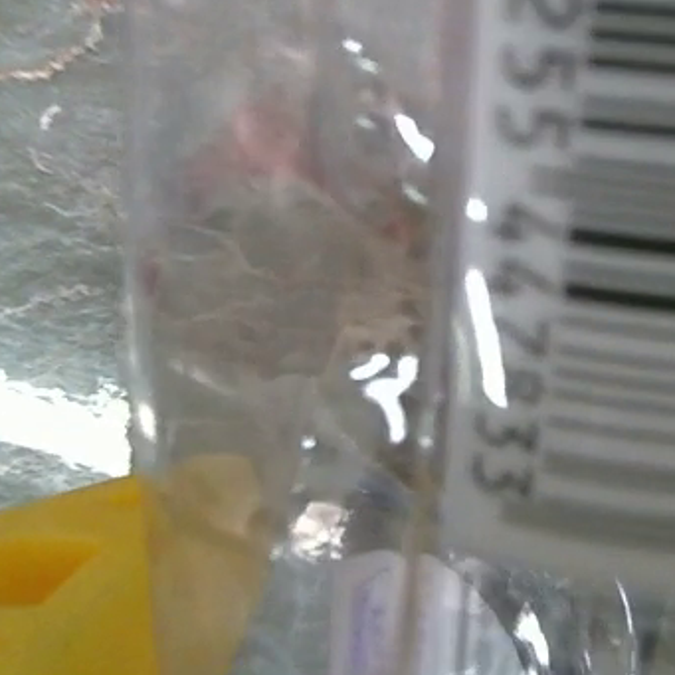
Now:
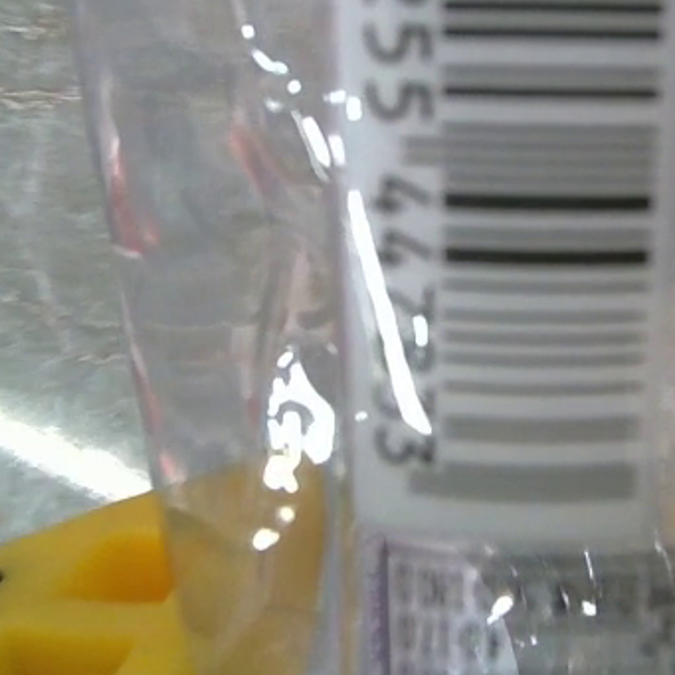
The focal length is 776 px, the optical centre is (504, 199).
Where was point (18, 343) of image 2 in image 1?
out of view
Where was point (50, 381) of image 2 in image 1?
out of view
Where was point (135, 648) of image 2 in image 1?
on the gripper
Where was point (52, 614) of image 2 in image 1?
on the gripper
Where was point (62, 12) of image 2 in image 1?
out of view
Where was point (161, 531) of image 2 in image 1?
on the gripper
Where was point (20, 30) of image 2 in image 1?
out of view
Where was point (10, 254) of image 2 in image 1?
out of view
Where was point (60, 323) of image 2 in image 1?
out of view
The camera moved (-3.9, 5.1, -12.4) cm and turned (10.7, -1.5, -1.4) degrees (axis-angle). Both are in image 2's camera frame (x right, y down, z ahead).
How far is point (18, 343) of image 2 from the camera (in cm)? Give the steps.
Same point in image 1: out of view, so can't triangulate
Depth by eye: about 21.6 cm
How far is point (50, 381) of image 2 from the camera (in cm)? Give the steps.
Same point in image 1: out of view, so can't triangulate
Depth by eye: about 21.7 cm
